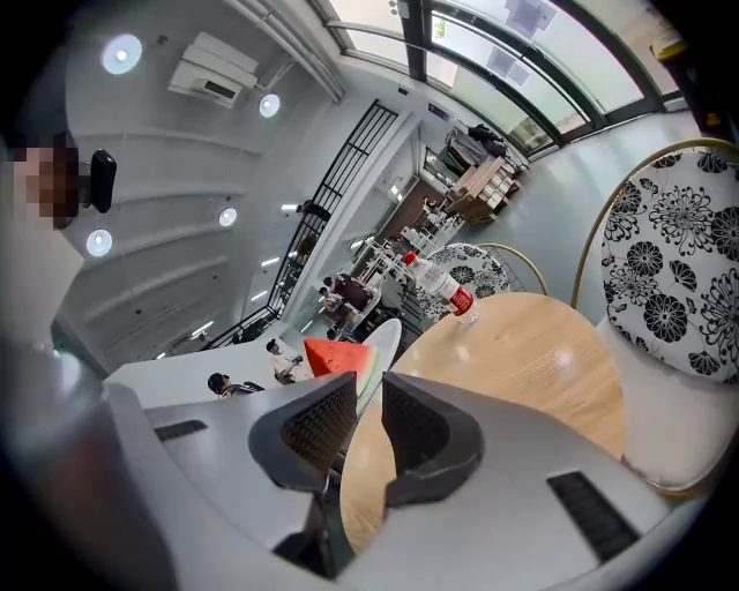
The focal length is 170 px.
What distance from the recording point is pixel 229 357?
2.67 metres

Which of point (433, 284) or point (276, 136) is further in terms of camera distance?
point (276, 136)

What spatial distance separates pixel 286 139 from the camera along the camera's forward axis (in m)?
3.34

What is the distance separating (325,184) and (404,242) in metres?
3.25

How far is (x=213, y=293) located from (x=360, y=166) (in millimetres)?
5835

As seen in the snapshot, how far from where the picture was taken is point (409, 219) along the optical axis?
5.79 metres

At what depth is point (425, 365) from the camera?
0.41 metres

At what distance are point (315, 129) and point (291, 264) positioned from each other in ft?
12.86

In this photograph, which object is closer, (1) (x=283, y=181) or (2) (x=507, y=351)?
(2) (x=507, y=351)

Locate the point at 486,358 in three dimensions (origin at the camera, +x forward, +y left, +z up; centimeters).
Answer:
(26.3, -20.5, -12.2)

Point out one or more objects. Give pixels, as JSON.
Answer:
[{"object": "plate", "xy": [383, 345]}]

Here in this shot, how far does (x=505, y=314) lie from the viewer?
291mm

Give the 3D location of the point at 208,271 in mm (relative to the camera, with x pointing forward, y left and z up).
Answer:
(4075, 4784, 513)

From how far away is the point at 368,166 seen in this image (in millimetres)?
3464

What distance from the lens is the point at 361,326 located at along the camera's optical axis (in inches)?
93.01

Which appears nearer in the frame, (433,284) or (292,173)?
(433,284)

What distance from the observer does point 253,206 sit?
4008 mm

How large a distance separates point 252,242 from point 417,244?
539.9cm
